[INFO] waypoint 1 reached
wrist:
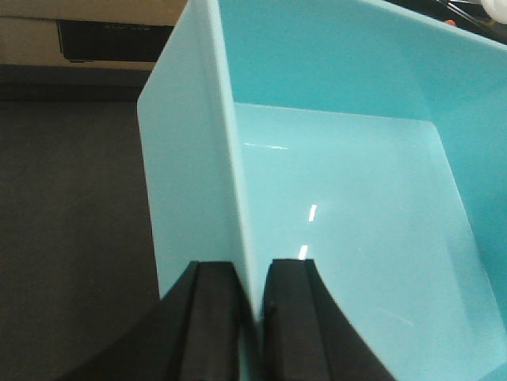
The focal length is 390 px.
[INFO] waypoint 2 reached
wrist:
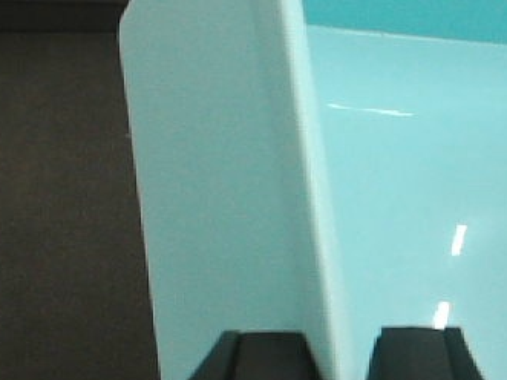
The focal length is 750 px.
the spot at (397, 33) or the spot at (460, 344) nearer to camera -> spot at (460, 344)
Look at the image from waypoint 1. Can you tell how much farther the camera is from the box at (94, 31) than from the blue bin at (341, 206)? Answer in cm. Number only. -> 43.7
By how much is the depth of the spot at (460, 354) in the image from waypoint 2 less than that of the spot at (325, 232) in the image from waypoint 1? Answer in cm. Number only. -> 14.2
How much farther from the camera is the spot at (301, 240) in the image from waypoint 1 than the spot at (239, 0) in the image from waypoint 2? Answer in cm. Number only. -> 9.0
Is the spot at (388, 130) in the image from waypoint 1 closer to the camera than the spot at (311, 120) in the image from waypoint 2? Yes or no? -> no
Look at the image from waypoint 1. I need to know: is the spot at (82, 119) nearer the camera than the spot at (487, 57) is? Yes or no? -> no
